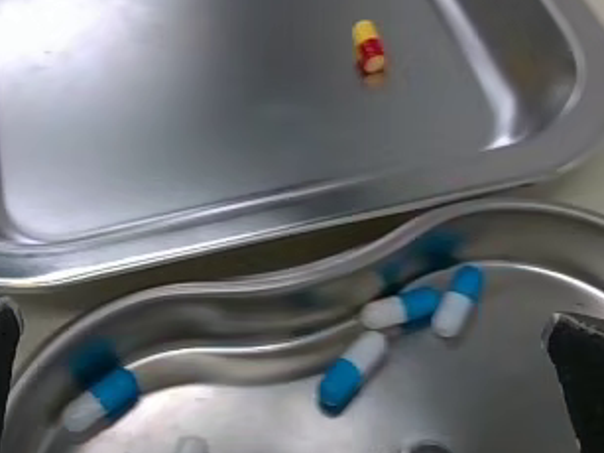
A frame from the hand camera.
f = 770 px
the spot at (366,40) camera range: 25.6 centimetres
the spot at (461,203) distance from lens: 19.7 centimetres
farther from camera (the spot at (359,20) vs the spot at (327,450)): the spot at (359,20)
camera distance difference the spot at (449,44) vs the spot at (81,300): 6.5 centimetres
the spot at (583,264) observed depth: 20.4 centimetres
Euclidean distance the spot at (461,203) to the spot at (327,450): 6.9 centimetres
